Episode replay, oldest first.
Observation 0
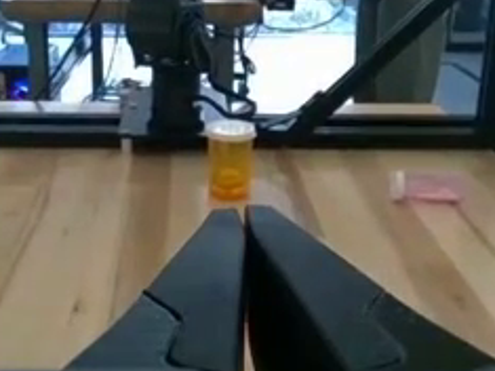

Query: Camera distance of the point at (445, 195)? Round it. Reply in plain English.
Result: The camera is 67 centimeters from the point at (445, 195).
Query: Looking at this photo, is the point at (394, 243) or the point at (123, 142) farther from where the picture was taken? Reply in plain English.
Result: It would be the point at (123, 142).
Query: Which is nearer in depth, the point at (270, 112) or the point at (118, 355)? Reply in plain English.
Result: The nearer one is the point at (118, 355).
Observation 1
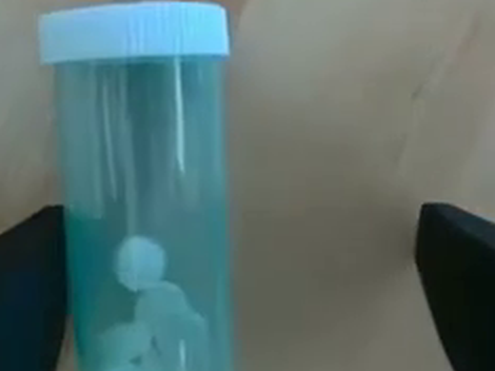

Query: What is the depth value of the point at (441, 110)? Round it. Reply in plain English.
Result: It's roughly 11 centimeters from the lens.
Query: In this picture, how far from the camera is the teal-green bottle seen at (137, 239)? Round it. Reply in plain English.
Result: About 9 centimeters from the camera.
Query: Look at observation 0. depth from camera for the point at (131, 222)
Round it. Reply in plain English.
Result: 59 centimeters from the camera.
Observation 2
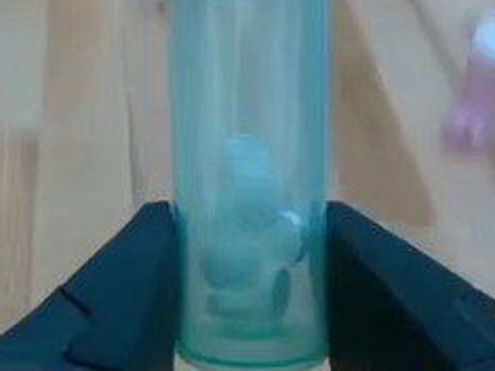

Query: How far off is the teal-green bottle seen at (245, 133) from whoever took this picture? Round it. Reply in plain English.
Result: Somewhere near 10 centimeters.
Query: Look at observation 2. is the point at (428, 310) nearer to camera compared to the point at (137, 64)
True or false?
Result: true
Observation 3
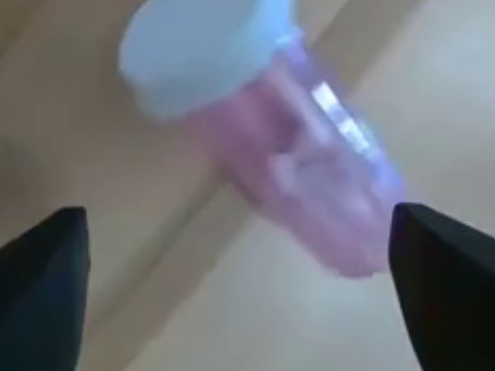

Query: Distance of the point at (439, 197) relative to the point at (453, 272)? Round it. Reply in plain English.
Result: ~8 centimeters
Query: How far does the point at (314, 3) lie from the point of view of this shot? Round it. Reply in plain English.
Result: That's 12 centimeters.
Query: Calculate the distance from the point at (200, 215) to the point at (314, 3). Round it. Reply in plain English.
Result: I'd say 4 centimeters.
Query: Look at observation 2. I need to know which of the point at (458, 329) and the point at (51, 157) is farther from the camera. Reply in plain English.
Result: Farther: the point at (51, 157)
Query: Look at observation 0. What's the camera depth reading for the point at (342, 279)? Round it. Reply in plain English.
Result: Depth: 8 centimeters.
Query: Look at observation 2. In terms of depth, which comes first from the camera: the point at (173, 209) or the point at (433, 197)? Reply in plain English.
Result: The point at (173, 209) is in front.
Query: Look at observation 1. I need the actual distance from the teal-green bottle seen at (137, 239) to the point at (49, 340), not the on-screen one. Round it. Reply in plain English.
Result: That's roughly 2 centimeters.
